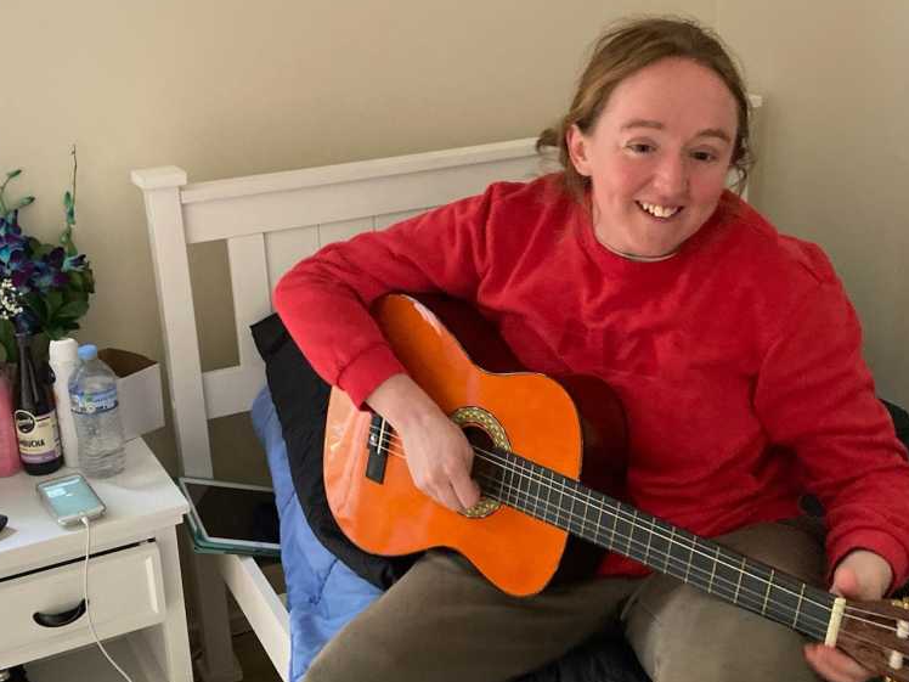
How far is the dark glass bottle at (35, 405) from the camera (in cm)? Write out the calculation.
Edge pixels: (24, 334), (44, 474)
Real size parallel to the image plane ≈ 21.6 cm
Size in the image = √((44 - 24)² + (474 - 334)²) = 141 px
Focal length ≈ 1220 px
Distance from the camera = focal length × real size / size in the image = 1220 × 21.6 / 141 = 186.9 cm
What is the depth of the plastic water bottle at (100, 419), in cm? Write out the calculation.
Edge pixels: (87, 343), (105, 478)
Real size parallel to the image plane ≈ 20.7 cm
Size in the image = √((105 - 87)² + (478 - 343)²) = 136 px
Distance from the camera = focal length × real size / size in the image = 1220 × 20.7 / 136 = 185.7 cm
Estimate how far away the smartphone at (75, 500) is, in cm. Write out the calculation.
Edge pixels: (56, 477), (86, 524)
Real size parallel to the image plane ≈ 8.2 cm
Size in the image = √((86 - 56)² + (524 - 477)²) = 56 px
Distance from the camera = focal length × real size / size in the image = 1220 × 8.2 / 56 = 178.6 cm
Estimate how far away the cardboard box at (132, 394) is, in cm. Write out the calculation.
Edge pixels: (111, 348), (142, 437)
Real size parallel to the image plane ≈ 15.4 cm
Size in the image = √((142 - 111)² + (437 - 348)²) = 94 px
Distance from the camera = focal length × real size / size in the image = 1220 × 15.4 / 94 = 199.9 cm
